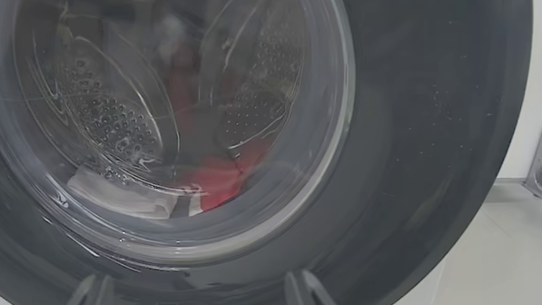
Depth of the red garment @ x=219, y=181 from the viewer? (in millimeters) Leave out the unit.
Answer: 419
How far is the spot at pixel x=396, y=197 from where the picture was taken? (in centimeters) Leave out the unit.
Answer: 35.6
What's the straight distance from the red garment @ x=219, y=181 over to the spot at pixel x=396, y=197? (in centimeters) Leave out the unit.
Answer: 15.6
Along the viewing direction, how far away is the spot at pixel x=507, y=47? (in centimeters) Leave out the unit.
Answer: 29.1
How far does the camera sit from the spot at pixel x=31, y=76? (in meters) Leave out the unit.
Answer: 0.352
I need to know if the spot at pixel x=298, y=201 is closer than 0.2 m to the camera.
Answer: no
